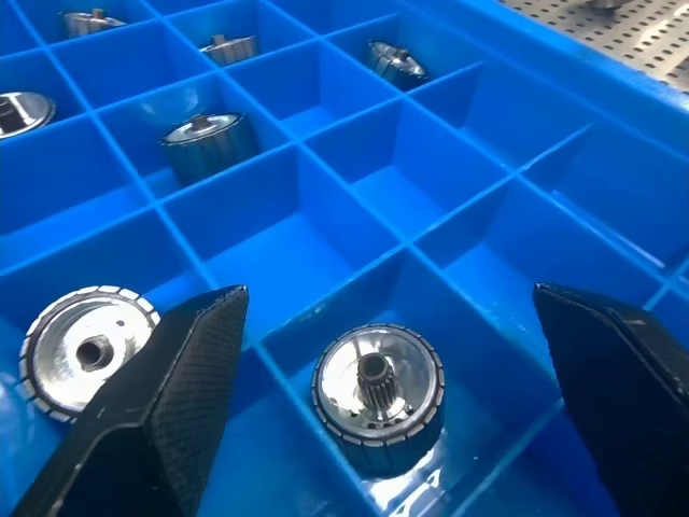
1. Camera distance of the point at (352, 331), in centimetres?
Around 12.4 centimetres
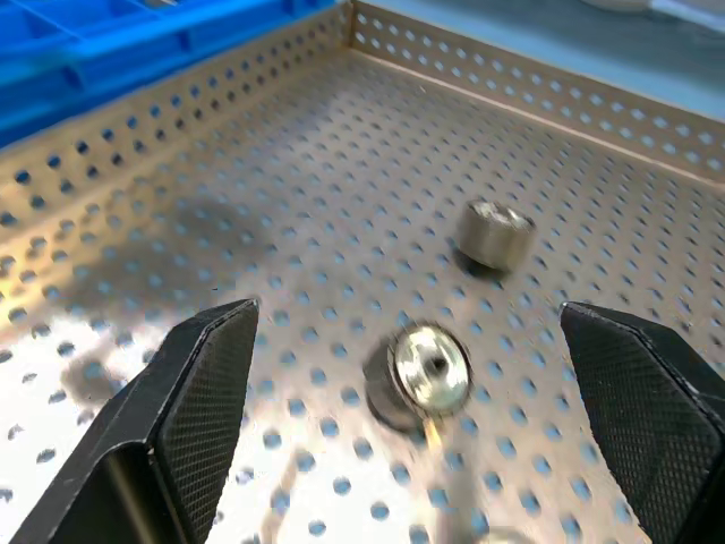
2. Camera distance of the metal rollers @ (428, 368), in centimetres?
Around 15.5 centimetres
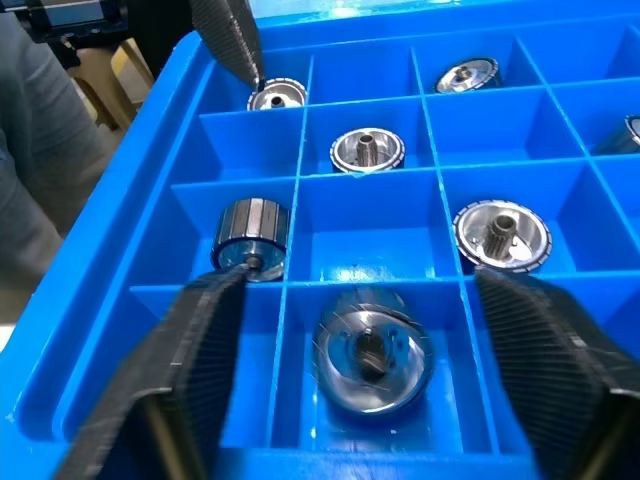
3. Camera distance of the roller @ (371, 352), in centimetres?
Around 11.4 centimetres
